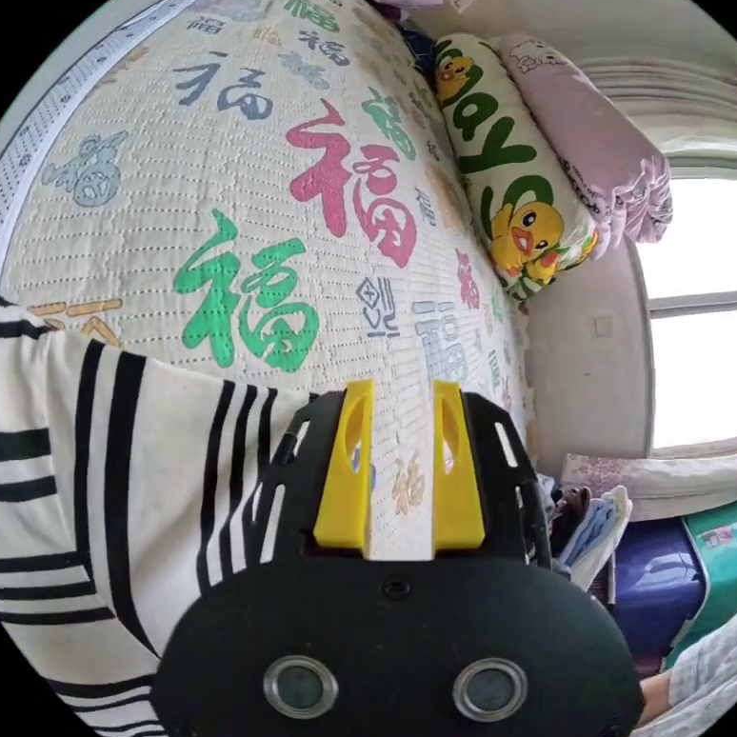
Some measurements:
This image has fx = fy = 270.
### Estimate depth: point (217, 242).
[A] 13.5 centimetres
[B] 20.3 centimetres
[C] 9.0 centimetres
A

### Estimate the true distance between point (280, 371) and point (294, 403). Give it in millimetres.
22 millimetres.

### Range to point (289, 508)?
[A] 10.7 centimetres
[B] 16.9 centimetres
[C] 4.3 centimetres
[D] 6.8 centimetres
D

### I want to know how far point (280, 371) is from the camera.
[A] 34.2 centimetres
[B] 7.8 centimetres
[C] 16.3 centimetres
C

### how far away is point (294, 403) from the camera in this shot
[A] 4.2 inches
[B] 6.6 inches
B

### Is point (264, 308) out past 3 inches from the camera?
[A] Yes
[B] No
A

